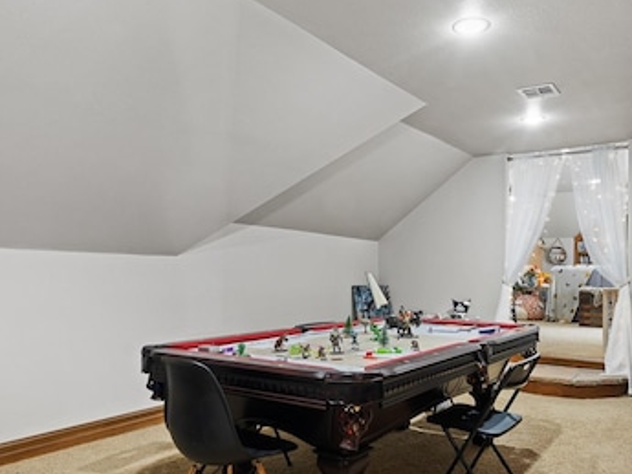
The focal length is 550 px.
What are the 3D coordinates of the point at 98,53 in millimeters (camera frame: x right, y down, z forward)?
(-1049, -884, 2889)

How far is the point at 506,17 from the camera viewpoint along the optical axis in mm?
3016

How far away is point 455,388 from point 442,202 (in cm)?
397

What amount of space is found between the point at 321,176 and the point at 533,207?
2471 mm

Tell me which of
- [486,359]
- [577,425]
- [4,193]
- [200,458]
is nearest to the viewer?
[200,458]

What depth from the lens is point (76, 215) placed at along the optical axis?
12.5 ft

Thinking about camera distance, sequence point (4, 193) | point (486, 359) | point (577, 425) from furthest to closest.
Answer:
point (577, 425)
point (4, 193)
point (486, 359)

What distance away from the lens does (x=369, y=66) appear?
3.80 metres

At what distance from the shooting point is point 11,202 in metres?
3.46

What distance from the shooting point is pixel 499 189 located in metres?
6.14

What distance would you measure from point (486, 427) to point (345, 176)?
3.10 meters

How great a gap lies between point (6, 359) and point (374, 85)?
3.07 metres

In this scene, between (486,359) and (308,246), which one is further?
(308,246)

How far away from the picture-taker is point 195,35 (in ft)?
10.0

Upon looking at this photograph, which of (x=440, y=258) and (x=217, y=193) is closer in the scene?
(x=217, y=193)

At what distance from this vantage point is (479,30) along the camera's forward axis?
10.4 ft

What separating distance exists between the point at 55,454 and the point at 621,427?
4107 mm

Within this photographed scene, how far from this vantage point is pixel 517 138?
5491 mm

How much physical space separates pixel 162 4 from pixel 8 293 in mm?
2139

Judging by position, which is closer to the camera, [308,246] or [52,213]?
[52,213]

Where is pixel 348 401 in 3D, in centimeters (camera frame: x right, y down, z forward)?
(13, 64, 209)

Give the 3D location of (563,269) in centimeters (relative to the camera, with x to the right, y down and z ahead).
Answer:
(472, 63, 1006)

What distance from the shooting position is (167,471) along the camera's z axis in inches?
132
